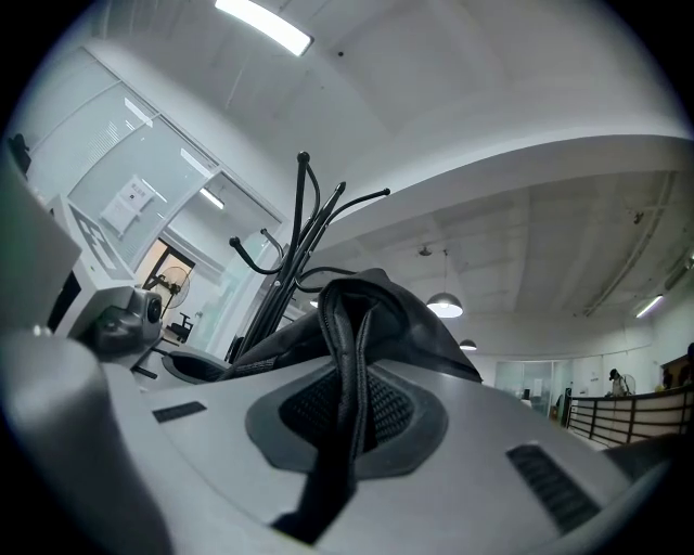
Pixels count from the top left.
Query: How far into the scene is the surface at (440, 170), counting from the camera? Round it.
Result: ~0.7m
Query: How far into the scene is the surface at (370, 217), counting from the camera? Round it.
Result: ~1.1m
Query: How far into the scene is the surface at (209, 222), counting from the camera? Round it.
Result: ~2.9m
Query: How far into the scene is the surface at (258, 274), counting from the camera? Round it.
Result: ~1.5m
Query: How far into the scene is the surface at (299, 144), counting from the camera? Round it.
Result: ~1.7m
